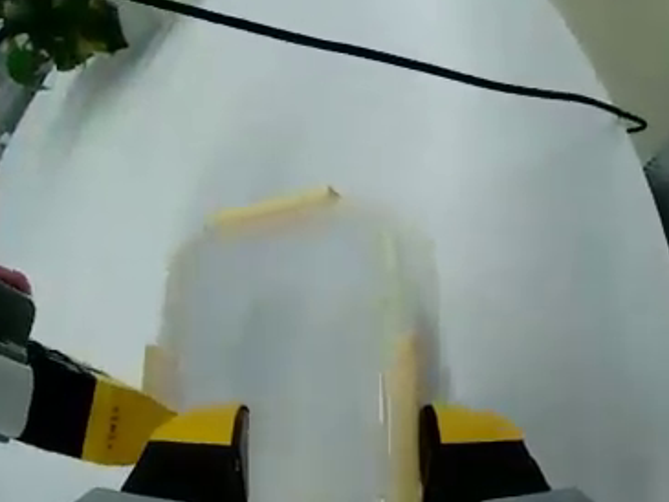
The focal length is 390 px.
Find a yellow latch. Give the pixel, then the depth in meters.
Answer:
(270,209), 0.264 meters

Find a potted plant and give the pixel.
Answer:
(90, 26)

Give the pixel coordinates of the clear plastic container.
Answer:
(301,405)

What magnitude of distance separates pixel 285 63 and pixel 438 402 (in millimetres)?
309

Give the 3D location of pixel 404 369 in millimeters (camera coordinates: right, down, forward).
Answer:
(34, 60, 187)

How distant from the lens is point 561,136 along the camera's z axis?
7.75 inches

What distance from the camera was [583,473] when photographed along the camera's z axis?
130mm

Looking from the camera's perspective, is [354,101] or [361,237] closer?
[361,237]

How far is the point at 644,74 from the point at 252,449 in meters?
1.582

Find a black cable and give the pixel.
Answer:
(383,57)

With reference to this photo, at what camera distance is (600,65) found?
3.452ft

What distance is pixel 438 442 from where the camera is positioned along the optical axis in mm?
89

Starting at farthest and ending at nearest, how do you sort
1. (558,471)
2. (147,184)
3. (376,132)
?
(147,184) > (376,132) > (558,471)

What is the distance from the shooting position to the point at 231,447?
0.274 ft

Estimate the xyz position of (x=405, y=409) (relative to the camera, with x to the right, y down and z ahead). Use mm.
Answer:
(34, 79, 179)

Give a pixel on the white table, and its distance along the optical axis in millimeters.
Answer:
(383,2), 314 millimeters

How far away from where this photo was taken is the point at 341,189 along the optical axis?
24.6 centimetres

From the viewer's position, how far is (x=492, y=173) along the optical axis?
208mm

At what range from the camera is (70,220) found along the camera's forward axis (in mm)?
399

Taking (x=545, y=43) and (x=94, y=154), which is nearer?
(x=545, y=43)

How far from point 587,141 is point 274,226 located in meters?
0.208

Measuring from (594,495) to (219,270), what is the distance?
263 mm
